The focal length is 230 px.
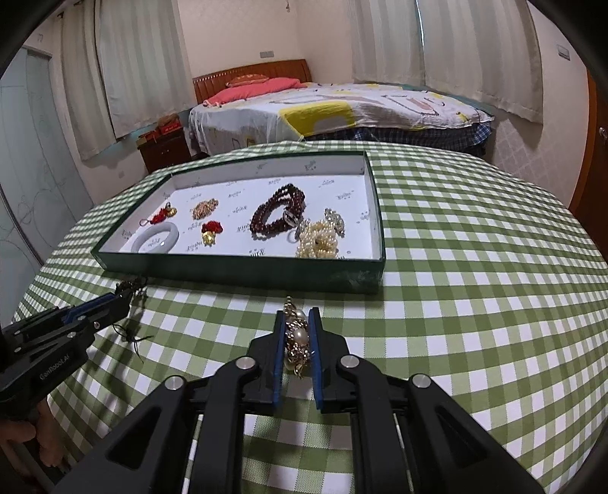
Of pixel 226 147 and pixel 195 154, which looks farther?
pixel 195 154

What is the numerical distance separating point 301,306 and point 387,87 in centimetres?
178.6

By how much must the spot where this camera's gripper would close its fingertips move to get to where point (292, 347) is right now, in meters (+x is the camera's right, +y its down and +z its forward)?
(-0.003, 0.009, -0.013)

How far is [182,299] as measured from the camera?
18.6cm

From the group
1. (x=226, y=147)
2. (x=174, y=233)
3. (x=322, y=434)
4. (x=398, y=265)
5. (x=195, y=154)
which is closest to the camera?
(x=322, y=434)

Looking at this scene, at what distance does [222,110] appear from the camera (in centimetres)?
91.5

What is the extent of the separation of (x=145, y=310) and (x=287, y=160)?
0.266 meters

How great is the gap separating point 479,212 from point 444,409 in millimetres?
271

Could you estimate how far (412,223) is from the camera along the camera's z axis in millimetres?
218

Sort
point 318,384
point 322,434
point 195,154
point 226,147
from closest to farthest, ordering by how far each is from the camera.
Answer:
point 318,384
point 322,434
point 226,147
point 195,154

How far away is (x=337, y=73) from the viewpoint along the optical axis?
6.170ft

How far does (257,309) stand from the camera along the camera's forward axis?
0.171 meters

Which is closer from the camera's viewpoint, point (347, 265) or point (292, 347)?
point (292, 347)

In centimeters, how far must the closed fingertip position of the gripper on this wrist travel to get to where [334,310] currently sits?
4.0

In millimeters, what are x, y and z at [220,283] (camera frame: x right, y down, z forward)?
(-65, 20, 192)

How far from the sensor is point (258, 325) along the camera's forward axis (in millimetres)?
160

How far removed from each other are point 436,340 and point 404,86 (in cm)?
196.6

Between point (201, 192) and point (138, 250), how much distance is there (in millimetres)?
139

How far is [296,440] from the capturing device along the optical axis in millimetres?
100

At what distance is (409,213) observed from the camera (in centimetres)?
23.0

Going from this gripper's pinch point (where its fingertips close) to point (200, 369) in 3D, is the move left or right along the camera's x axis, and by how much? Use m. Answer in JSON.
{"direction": "left", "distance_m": 0.067}

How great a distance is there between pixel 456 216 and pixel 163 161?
2.311 metres

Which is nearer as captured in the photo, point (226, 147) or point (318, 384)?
point (318, 384)

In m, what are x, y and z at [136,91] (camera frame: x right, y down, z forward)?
(-1.565, -1.664, 1.410)

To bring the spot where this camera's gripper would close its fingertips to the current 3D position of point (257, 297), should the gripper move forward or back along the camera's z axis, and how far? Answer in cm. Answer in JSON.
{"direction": "forward", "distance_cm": 4.9}

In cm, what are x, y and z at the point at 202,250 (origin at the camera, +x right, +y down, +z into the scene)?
(-9.8, -1.0, 23.0)

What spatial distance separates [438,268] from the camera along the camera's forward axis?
0.171 meters
